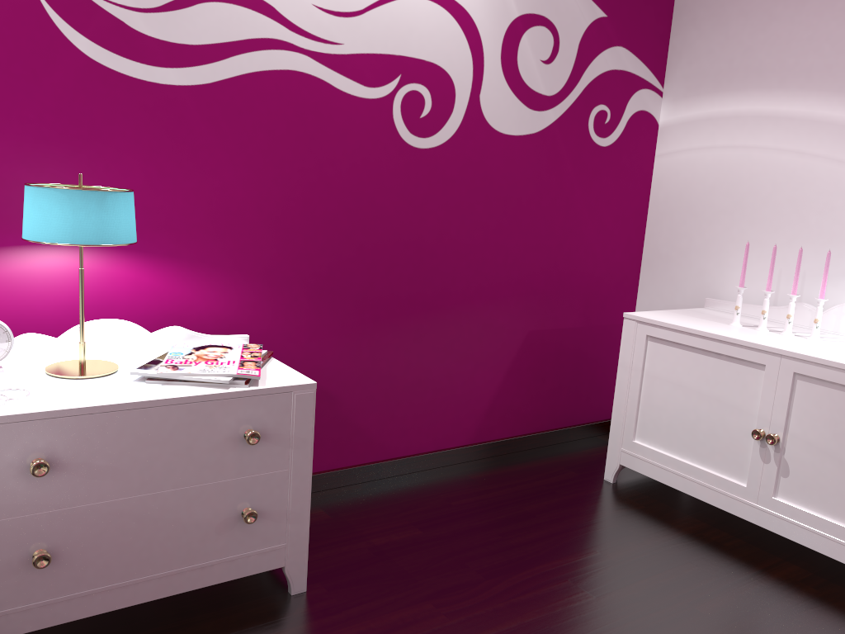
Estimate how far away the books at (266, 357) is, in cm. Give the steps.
Opposite edges: (132, 371), (263, 367)
True size ≈ 31.6 cm
Apparent size = sqrt((263 - 132)^2 + (371 - 367)^2) = 131 px
Focal length ≈ 730 px
Distance from the camera = focal length * true size / apparent size = 730 * 31.6 / 131 = 176.1 cm
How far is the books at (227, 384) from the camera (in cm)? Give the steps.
Opposite edges: (146, 380), (251, 381)
True size ≈ 25.0 cm
Apparent size = sqrt((251 - 146)^2 + (381 - 380)^2) = 105 px
Distance from the camera = focal length * true size / apparent size = 730 * 25.0 / 105 = 173.8 cm
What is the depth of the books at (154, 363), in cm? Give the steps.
Opposite edges: (136, 368), (266, 364)
True size ≈ 31.0 cm
Apparent size = sqrt((266 - 136)^2 + (368 - 364)^2) = 130 px
Distance from the camera = focal length * true size / apparent size = 730 * 31.0 / 130 = 174.1 cm
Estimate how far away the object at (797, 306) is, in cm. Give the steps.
Opposite edges: (741, 310), (843, 310)
True size ≈ 32.6 cm
Apparent size = 843 - 741 = 102 px
Distance from the camera = focal length * true size / apparent size = 730 * 32.6 / 102 = 233.3 cm
